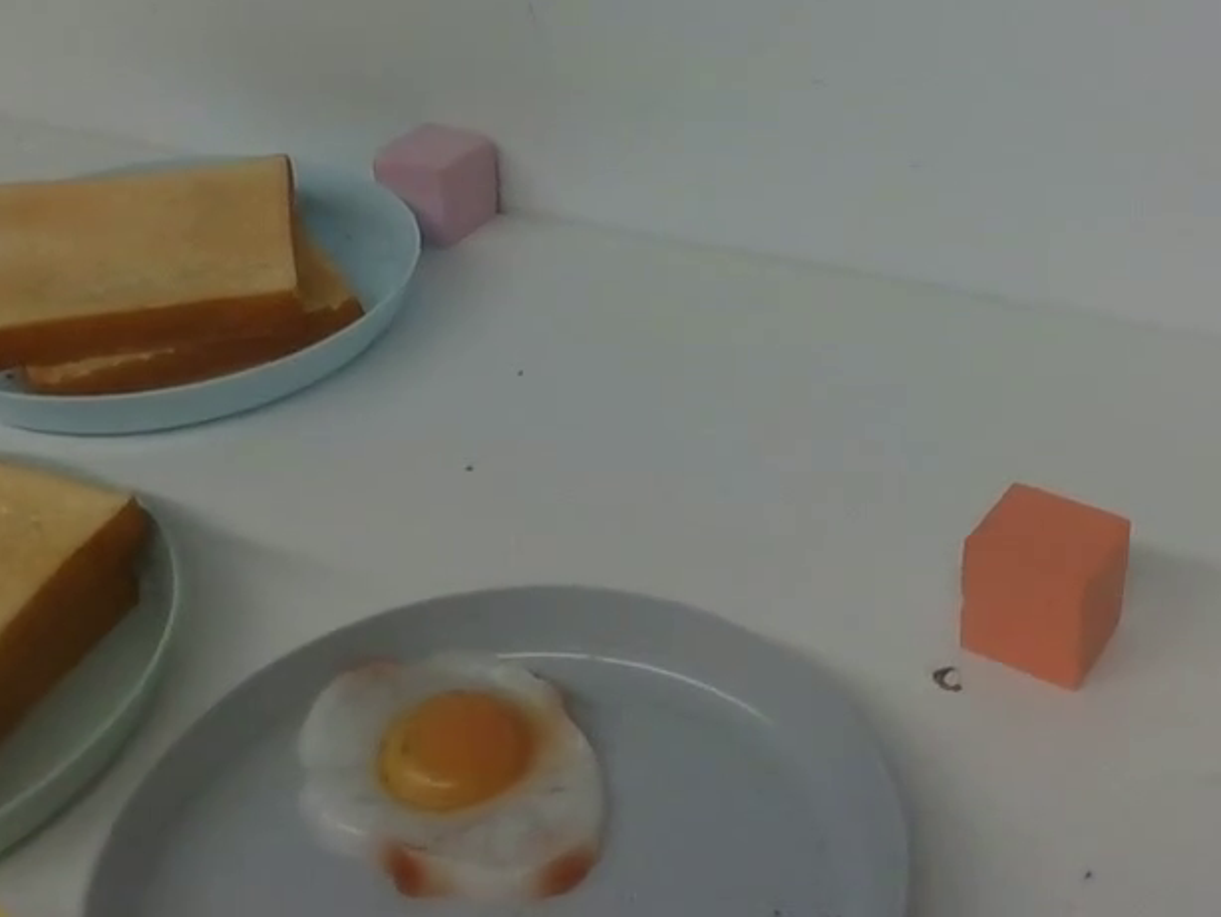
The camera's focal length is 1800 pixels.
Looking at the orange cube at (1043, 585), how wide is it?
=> 4.6 centimeters
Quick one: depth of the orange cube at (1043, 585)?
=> 47.9 centimeters
